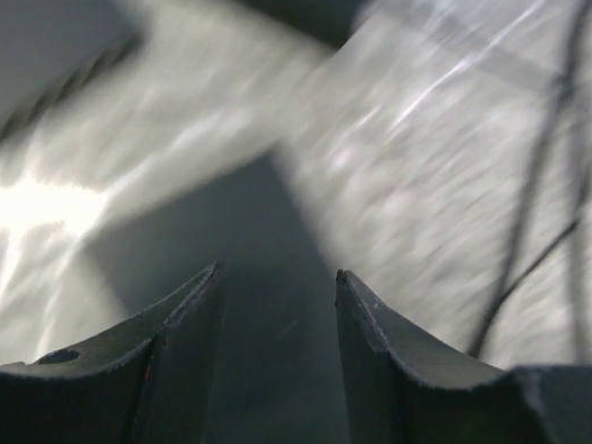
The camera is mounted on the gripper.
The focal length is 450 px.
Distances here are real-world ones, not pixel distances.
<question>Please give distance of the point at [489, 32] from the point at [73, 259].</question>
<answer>29.0cm</answer>
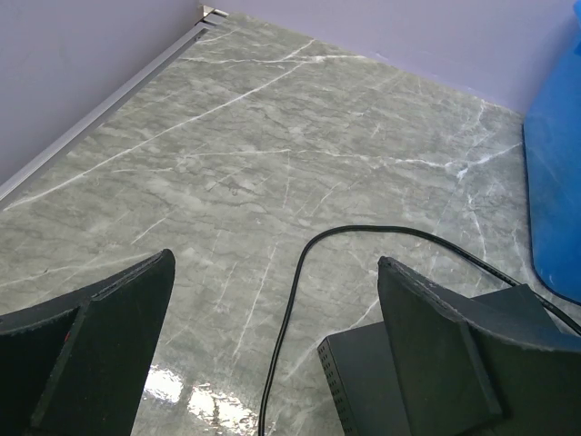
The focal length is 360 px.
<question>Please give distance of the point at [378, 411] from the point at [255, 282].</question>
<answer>10.9cm</answer>
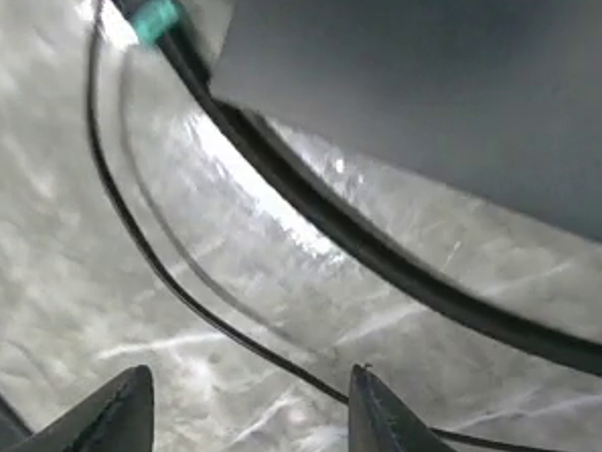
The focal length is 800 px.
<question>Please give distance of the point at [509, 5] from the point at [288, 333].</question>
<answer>8.8cm</answer>
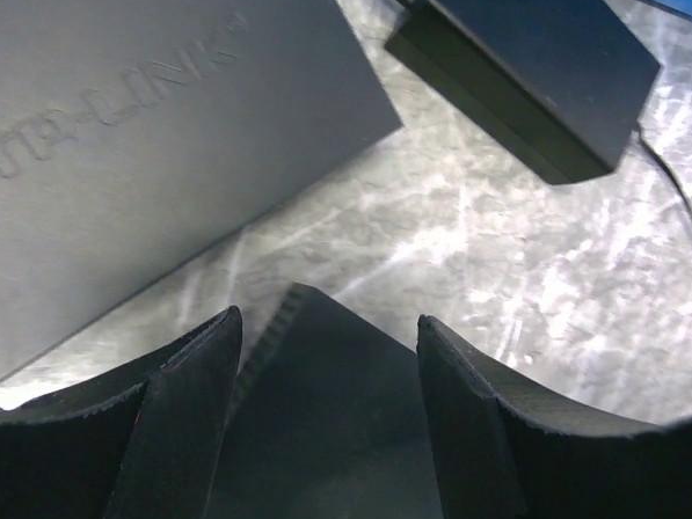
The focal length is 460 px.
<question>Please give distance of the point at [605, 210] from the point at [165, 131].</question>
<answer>21.3cm</answer>
